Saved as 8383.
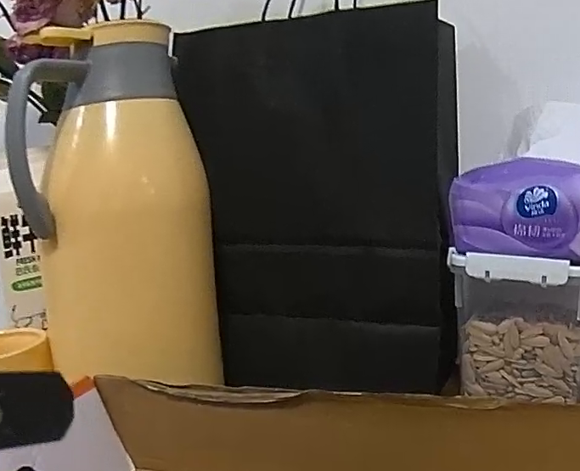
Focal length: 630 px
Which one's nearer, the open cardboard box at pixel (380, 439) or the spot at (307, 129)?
the open cardboard box at pixel (380, 439)
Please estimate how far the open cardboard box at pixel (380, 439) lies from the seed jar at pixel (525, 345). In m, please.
0.173 m
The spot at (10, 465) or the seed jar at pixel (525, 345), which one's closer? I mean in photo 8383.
the spot at (10, 465)
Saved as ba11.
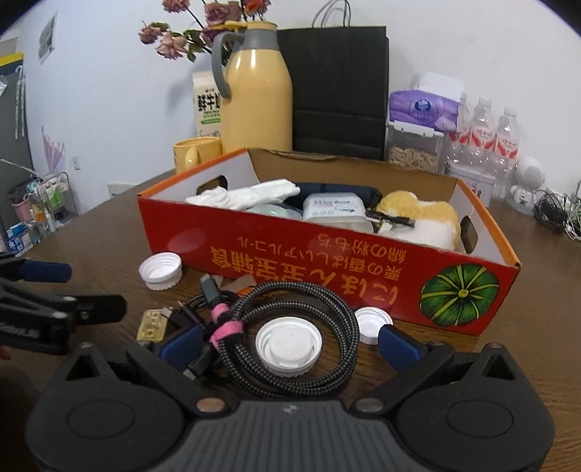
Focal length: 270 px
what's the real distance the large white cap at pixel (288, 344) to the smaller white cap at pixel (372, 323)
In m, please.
0.063 m
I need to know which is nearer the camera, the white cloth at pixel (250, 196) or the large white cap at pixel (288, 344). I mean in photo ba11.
the large white cap
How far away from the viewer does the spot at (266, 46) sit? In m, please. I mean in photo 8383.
0.538 m
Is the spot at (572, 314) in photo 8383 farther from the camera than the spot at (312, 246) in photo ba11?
yes
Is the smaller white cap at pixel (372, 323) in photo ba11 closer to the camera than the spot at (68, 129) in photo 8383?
yes
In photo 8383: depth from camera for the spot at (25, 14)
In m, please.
0.499 m
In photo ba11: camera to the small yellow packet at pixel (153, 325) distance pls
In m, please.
0.174 m
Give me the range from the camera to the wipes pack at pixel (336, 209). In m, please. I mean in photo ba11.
0.244 m
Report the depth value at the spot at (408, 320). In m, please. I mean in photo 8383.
0.498 m
